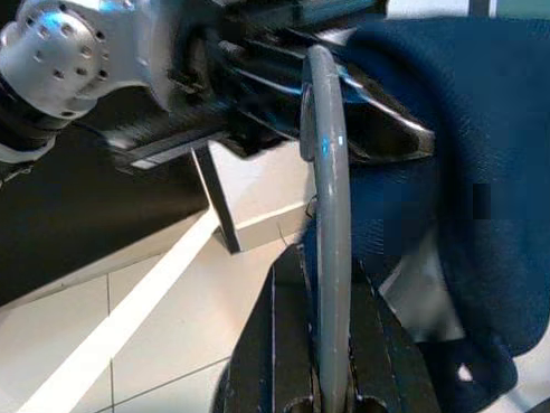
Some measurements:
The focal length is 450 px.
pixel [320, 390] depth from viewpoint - 0.07 m
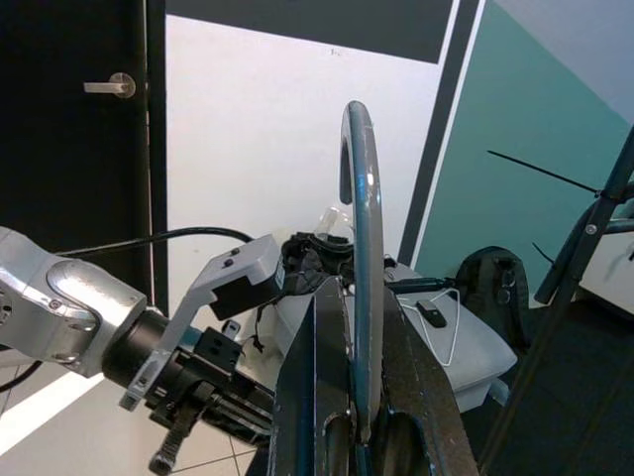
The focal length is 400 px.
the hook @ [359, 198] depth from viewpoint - 0.06 m
